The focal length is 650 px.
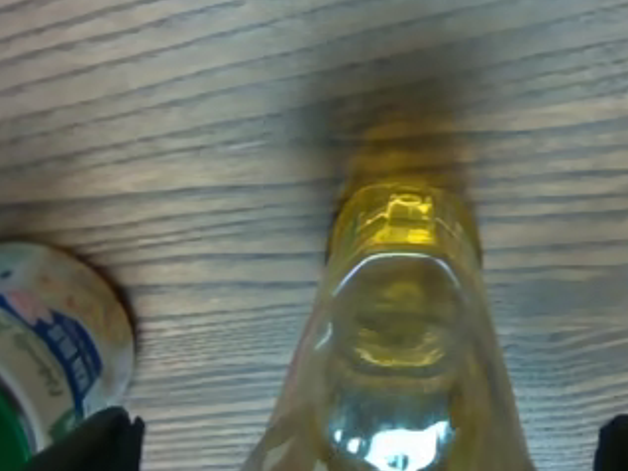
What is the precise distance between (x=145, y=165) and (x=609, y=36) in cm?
14.0

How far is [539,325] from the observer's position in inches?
7.77

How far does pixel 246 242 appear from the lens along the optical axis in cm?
20.4

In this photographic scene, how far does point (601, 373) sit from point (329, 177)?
10.7cm

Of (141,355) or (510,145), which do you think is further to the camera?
(141,355)

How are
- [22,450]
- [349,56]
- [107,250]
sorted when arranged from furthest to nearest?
[107,250]
[349,56]
[22,450]

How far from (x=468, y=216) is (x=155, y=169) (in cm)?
9.6

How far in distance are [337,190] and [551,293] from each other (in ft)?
0.242

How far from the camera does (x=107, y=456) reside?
3.42 inches

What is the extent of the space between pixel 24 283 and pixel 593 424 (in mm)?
179

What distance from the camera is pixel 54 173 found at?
206mm

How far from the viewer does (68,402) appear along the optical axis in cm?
17.5

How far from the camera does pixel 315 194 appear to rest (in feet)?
0.641

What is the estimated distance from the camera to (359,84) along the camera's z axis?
183 mm

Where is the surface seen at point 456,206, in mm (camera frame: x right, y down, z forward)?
(43, -9, 188)

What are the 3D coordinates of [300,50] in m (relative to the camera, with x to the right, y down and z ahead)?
(-0.003, -0.053, 0.183)

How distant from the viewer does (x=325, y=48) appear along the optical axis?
0.595ft

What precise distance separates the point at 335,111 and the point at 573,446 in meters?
0.135

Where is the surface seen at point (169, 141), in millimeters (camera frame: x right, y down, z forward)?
(-42, -28, 197)

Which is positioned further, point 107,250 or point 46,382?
point 107,250

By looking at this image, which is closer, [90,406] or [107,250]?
[90,406]

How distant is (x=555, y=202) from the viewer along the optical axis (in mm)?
185

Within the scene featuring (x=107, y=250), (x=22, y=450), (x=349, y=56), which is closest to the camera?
(x=22, y=450)
